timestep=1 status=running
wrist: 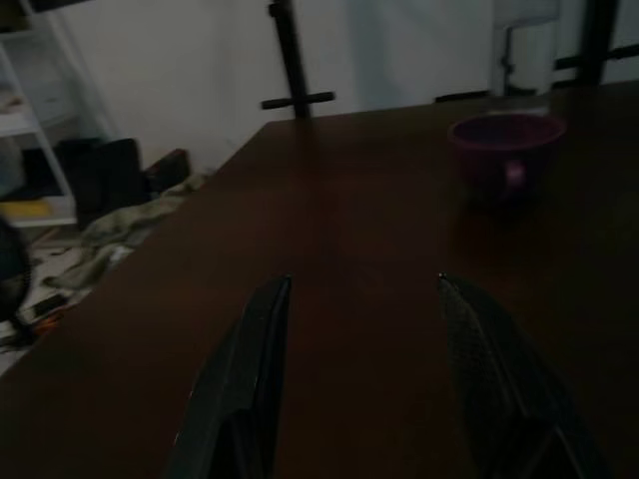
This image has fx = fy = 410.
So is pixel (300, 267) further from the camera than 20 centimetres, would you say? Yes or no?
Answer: yes
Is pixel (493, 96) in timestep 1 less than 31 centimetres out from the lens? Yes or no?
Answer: no
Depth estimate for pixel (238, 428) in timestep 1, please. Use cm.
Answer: around 6.7 centimetres
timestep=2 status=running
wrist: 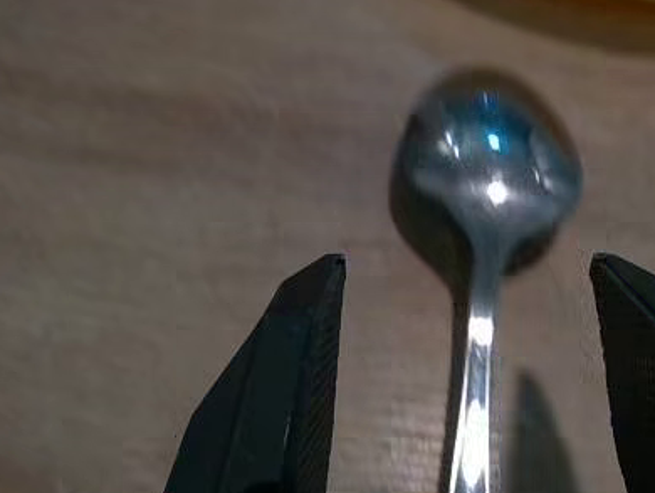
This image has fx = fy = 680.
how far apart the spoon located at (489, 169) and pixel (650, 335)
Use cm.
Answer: around 5.4 centimetres
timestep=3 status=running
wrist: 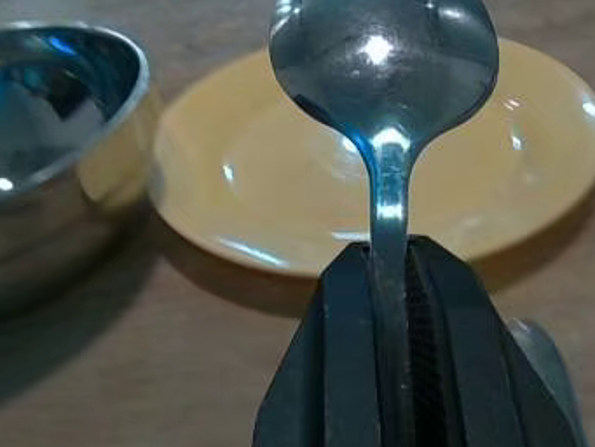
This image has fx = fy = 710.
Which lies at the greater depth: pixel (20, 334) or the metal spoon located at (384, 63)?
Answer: pixel (20, 334)
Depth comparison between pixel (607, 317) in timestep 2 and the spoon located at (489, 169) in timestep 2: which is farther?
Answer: the spoon located at (489, 169) in timestep 2
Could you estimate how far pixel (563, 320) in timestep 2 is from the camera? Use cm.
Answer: around 12.6 centimetres
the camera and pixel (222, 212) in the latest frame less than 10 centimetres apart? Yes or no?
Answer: no
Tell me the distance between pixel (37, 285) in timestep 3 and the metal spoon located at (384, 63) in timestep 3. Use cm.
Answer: around 16.2 centimetres
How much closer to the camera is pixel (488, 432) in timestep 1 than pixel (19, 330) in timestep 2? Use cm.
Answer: 4.8 centimetres
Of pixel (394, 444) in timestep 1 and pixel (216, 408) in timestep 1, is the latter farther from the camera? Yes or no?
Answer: no
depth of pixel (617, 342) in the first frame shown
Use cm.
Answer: around 23.0 centimetres
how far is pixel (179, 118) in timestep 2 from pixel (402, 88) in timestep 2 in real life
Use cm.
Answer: around 5.1 centimetres
